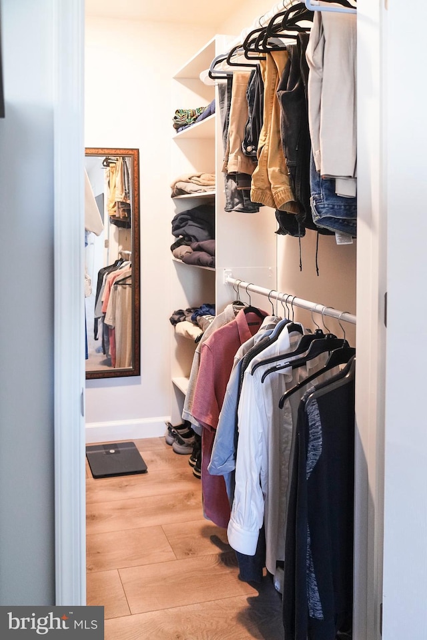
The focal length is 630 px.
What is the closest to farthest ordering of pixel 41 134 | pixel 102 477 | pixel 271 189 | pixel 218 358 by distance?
pixel 41 134, pixel 271 189, pixel 218 358, pixel 102 477

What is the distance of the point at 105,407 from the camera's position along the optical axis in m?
4.04

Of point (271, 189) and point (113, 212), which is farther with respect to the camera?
point (113, 212)

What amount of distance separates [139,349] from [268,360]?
6.76 ft

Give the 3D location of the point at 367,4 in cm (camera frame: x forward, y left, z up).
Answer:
(167, -41, 84)

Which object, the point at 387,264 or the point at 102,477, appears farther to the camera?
the point at 102,477

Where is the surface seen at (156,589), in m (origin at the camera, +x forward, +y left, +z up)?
(2.35, 0.21, -1.00)

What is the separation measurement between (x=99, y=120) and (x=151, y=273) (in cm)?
99

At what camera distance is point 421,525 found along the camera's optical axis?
1.59 m

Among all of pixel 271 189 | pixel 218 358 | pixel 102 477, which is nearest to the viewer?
pixel 271 189

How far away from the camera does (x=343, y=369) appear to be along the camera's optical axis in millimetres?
1926

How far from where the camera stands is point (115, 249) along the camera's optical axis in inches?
156

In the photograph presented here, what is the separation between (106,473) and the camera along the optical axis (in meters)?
3.46

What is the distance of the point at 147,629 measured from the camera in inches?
82.7

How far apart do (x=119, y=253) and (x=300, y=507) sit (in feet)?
8.33

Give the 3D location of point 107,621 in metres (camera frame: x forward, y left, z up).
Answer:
(2.14, 0.36, -1.03)

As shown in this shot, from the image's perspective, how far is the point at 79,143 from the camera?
4.70ft

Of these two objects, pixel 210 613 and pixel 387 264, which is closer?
pixel 387 264

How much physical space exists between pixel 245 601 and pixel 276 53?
6.36 feet

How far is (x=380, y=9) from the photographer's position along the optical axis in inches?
64.4

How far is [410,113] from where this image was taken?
155 centimetres

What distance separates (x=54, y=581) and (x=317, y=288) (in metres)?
1.66

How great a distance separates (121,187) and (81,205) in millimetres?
2521
